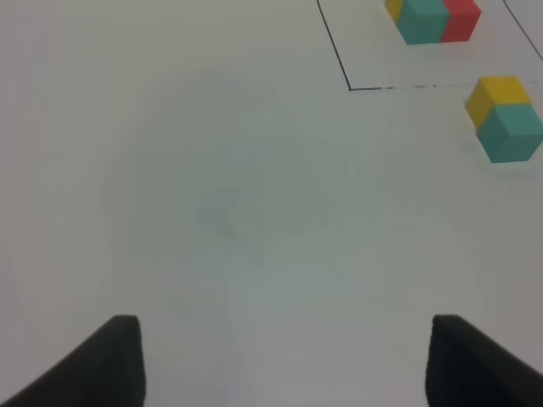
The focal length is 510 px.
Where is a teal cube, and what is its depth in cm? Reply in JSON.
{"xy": [510, 135], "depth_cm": 45.6}
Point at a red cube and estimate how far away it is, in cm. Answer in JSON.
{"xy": [464, 20], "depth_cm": 57.1}
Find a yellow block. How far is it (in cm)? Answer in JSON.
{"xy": [493, 91], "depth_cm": 48.9}
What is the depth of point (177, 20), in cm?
57.2
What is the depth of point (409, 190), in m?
0.46
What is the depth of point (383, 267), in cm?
40.4
